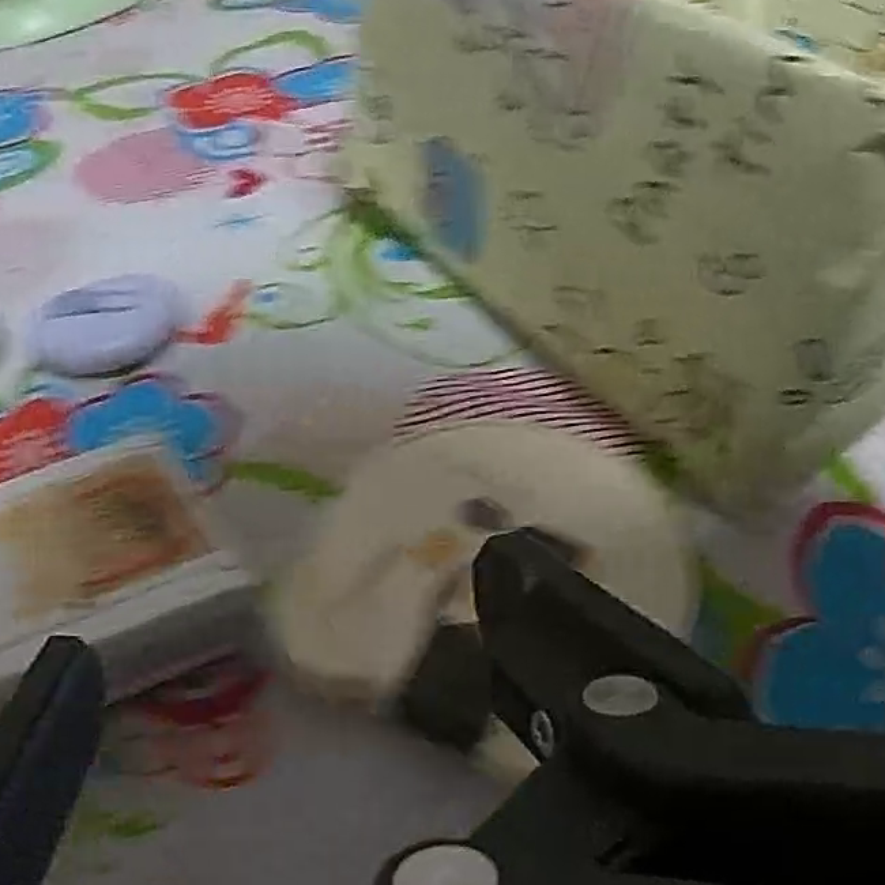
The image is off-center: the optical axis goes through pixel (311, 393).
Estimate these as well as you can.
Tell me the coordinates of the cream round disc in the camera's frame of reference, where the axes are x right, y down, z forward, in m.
[0.024, 0.019, 0.157]
